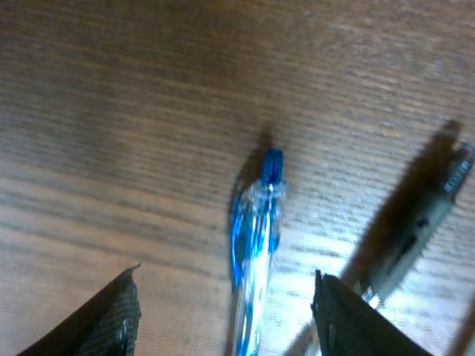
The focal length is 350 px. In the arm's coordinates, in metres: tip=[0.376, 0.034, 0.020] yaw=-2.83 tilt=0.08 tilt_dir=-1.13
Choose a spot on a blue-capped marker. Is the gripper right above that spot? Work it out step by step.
Blue-capped marker: pixel (256, 204)
Spot straight below the gripper: (229, 237)
Error right in the picture ~ 0.009 m
Error up in the picture ~ 0.015 m
Picture right, in the arm's axes = (cos(yaw), sin(yaw)) = (cos(-2.83), sin(-2.83)) = (-0.952, -0.307)
Picture up, in the arm's axes = (-sin(yaw), cos(yaw)) = (0.307, -0.952)
Move = error right * picture right + error up * picture up = 0.009 * (-0.952, -0.307) + 0.015 * (0.307, -0.952) = (-0.004, -0.017) m
Goal = tip + move = (0.376, 0.034) + (-0.004, -0.017) = (0.372, 0.017) m
Distance to move = sqrt((-0.004)**2 + (-0.017)**2) = 0.017 m
Lined up (within 0.02 m)? 0.017 < 0.02, so yes
